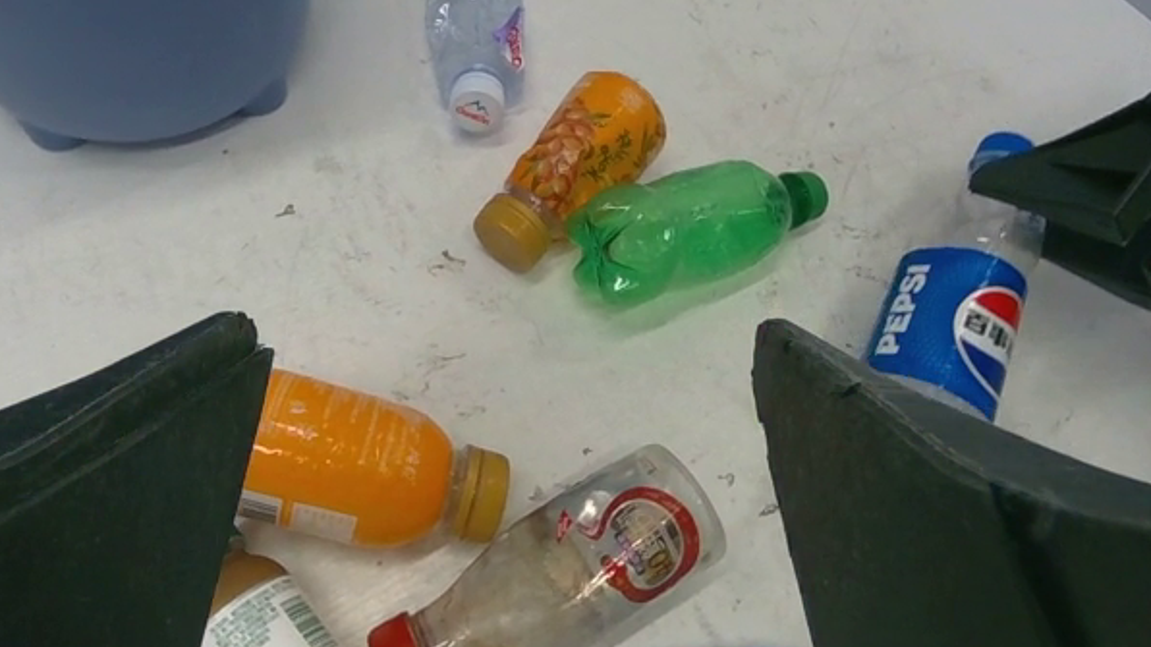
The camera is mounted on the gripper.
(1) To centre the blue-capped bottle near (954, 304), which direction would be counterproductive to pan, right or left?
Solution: left
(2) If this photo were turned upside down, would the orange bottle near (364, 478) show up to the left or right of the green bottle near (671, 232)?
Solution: right
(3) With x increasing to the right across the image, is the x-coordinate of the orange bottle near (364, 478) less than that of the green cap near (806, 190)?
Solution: yes
